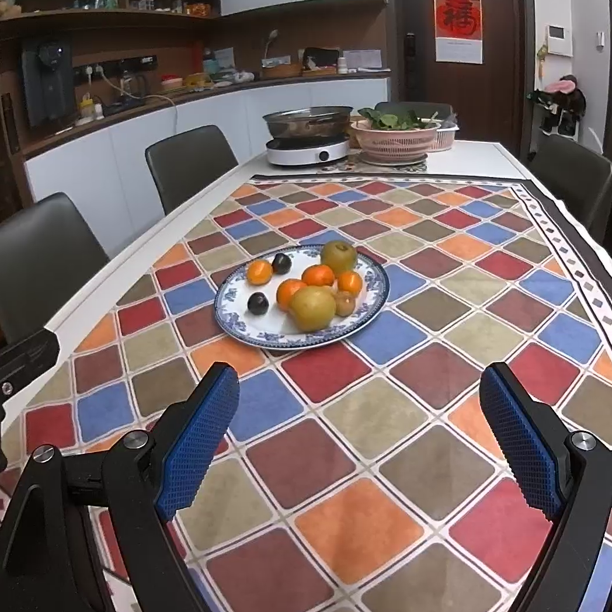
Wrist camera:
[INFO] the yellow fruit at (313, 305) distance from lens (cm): 36.8
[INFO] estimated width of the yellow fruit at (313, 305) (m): 0.049
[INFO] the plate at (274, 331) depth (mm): 383
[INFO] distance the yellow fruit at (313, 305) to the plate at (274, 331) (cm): 5.8
